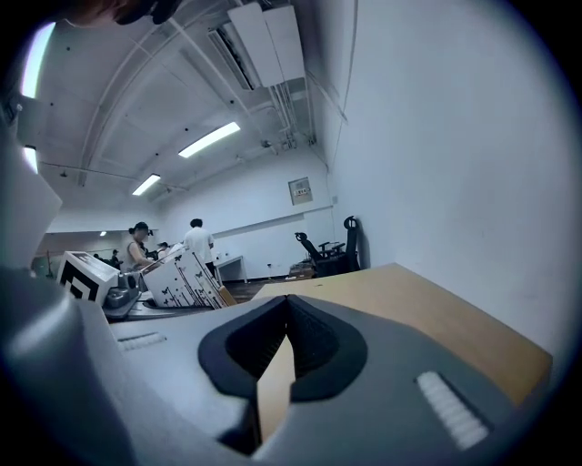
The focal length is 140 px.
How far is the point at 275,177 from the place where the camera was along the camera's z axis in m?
2.89

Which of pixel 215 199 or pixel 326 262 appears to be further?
pixel 215 199

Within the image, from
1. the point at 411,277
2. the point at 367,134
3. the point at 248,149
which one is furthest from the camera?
the point at 248,149

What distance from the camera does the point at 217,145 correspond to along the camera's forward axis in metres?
2.39

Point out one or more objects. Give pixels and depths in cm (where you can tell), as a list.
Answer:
- white wall [455,137]
- card [177,274]
- office chair [353,248]: 145.6 cm
- electrical panel [300,190]: 280.1 cm

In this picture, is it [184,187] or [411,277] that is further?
[184,187]

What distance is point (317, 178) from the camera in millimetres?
2714

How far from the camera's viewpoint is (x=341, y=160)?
5.244 feet

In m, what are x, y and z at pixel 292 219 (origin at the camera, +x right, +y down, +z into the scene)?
(0.071, -0.192, 2.937)

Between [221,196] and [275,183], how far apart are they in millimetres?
1404

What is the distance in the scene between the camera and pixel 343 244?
6.760 ft

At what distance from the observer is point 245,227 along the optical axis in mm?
3164

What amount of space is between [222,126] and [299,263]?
2.65 metres

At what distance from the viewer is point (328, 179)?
8.671 ft

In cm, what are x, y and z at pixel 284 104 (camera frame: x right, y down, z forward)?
(-7.2, -186.5, 165.5)

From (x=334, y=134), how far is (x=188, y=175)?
3.52 meters

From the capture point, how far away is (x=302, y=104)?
1.77 metres

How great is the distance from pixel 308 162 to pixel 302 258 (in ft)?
6.71
